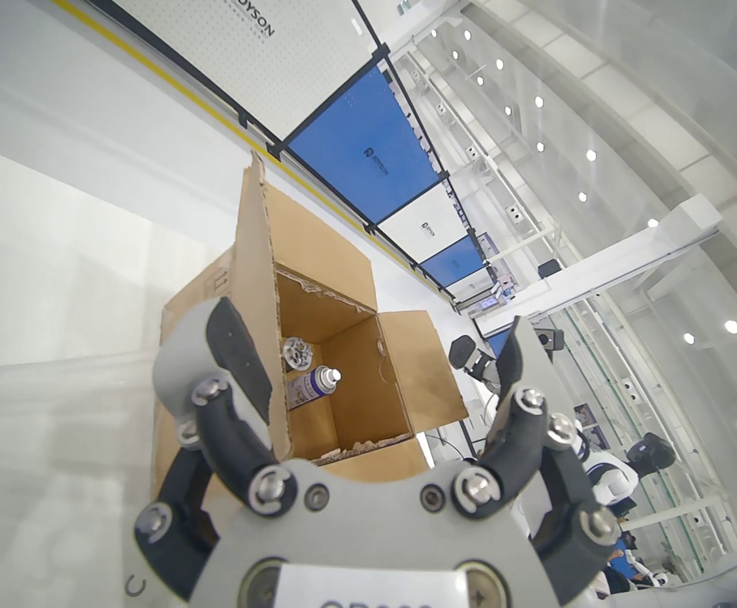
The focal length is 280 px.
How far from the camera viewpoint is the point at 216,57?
164.7cm

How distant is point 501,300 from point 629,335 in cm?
377.8

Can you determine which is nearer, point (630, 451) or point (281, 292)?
point (281, 292)

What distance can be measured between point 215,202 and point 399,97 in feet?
5.863

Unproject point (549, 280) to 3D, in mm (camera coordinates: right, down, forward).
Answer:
(4439, -630, 6949)

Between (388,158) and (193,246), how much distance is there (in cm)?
273.5

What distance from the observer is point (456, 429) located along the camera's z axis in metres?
2.886

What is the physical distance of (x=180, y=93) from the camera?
1.603m

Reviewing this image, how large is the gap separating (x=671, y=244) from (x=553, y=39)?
19.238 feet

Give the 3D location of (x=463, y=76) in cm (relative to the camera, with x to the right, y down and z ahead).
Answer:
(261.7, -678.7, 785.5)

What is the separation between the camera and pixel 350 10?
5.412 feet

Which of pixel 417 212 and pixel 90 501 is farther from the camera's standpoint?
pixel 417 212

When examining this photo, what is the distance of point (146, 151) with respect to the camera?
4.020 ft

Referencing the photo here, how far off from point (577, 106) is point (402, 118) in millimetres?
7411

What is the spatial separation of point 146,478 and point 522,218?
28.779ft

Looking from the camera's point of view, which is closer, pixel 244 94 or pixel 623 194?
pixel 244 94

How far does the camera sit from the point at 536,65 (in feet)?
22.502

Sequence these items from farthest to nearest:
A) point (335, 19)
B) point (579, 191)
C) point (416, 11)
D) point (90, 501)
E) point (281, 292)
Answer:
1. point (579, 191)
2. point (416, 11)
3. point (335, 19)
4. point (281, 292)
5. point (90, 501)

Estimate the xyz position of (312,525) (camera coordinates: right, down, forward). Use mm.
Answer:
(-12, 44, 53)

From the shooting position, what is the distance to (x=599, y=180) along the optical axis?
6861mm

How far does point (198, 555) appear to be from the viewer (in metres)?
0.060

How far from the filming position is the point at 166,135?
137.3 cm

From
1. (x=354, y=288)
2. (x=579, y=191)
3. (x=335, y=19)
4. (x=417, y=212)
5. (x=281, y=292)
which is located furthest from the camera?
(x=579, y=191)
